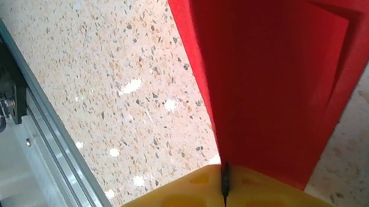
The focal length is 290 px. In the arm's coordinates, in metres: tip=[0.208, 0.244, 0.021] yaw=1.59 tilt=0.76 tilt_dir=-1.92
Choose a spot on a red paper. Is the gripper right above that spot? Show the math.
Red paper: at (280, 5)
Spot straight below the gripper: (248, 167)
Error right in the picture ~ 0.010 m
Error up in the picture ~ 0.055 m
Picture right, in the arm's axes = (cos(yaw), sin(yaw)) = (cos(1.59), sin(1.59)) = (-0.019, 1.000)
Picture up, in the arm's axes = (-sin(yaw), cos(yaw)) = (-1.000, -0.019)
Move = error right * picture right + error up * picture up = 0.010 * (-0.019, 1.000) + 0.055 * (-1.000, -0.019) = (-0.055, 0.009) m
Goal = tip + move = (0.208, 0.244) + (-0.055, 0.009) = (0.153, 0.253) m
Length of the move = sqrt((-0.055)**2 + 0.009**2) = 0.056 m
Lined up (within 0.02 m)? 0.056 >= 0.02, so no
